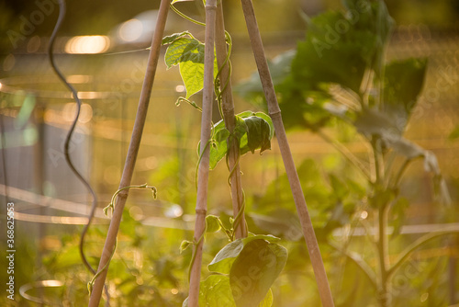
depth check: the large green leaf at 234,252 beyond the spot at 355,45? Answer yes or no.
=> no
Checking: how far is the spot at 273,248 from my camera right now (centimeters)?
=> I'd say 102.7 centimeters.
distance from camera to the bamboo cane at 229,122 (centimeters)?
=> It's 103.7 centimeters away.
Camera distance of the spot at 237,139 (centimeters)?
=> Depth: 103.8 centimeters.
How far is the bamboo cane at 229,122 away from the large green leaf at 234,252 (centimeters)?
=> I get 19.1 centimeters.
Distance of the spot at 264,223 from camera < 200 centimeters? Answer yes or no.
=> yes
